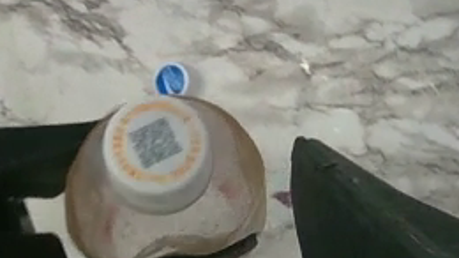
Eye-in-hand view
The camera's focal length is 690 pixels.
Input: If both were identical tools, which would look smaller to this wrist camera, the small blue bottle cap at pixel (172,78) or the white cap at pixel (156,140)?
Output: The small blue bottle cap.
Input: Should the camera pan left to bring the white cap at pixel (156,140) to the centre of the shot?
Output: Yes.
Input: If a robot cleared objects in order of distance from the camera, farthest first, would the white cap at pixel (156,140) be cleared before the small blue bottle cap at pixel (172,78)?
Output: No.
